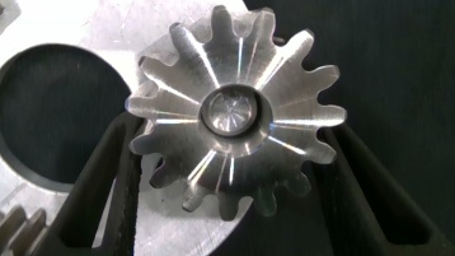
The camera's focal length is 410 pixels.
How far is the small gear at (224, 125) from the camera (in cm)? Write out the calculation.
Actual size ≈ 4.3 cm
Opposite edges: (181, 179), (302, 30)
Size in the image = sqrt((302 - 181)^2 + (179 - 30)^2) = 192 px
Distance from the camera = focal length * actual size / size in the image = 410 * 4.3 / 192 = 9.2 cm
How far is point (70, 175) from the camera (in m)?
0.15
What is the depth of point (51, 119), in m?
0.14
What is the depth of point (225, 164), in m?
0.10
